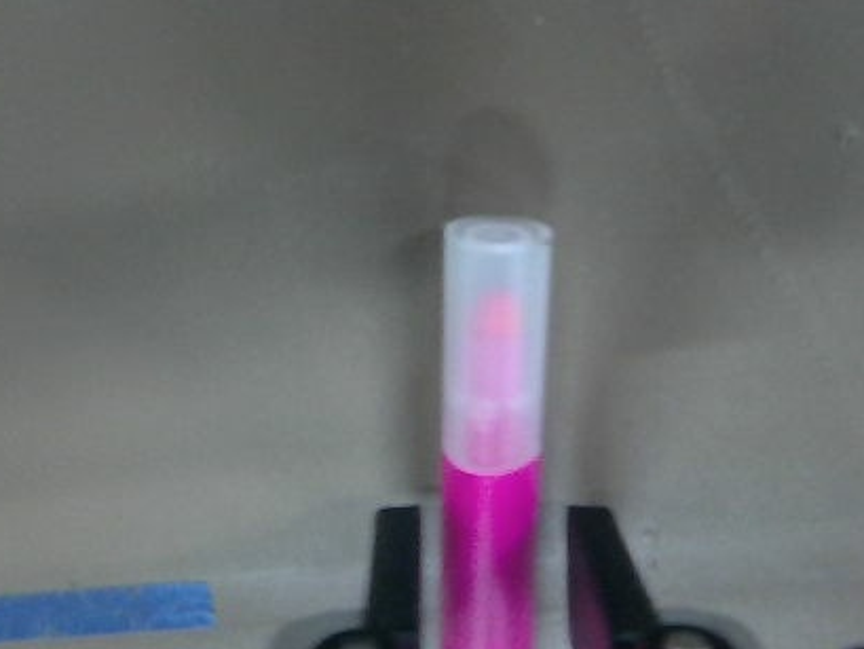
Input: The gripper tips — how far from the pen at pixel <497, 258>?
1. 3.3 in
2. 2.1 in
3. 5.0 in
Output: 2
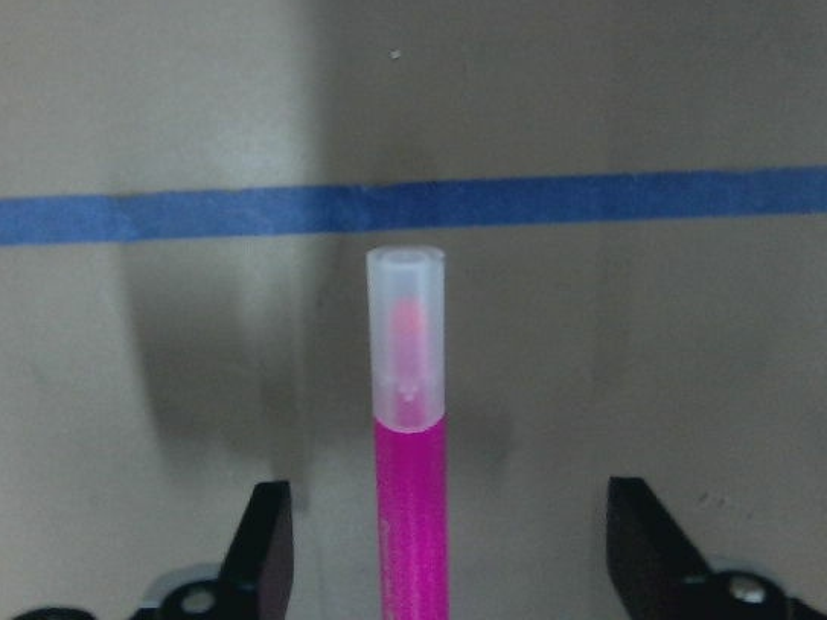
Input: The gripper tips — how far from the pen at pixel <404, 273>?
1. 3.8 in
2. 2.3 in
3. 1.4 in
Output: 2
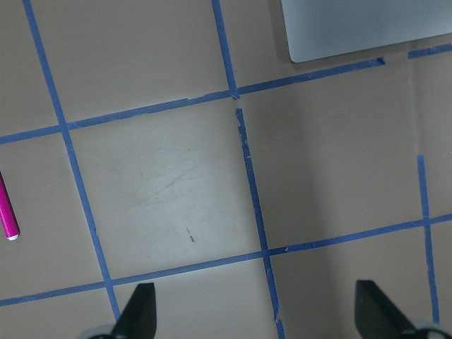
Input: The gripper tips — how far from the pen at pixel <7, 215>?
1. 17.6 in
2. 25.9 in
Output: 1
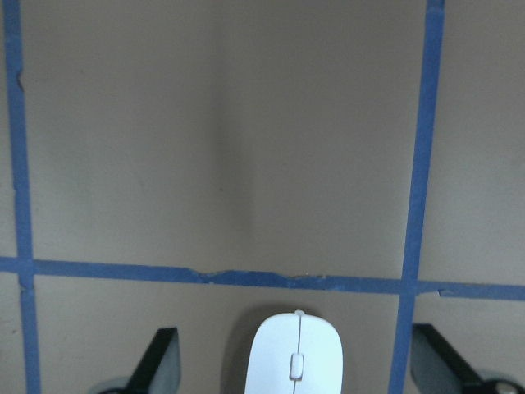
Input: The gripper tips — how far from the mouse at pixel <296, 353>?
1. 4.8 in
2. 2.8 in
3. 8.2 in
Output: 2
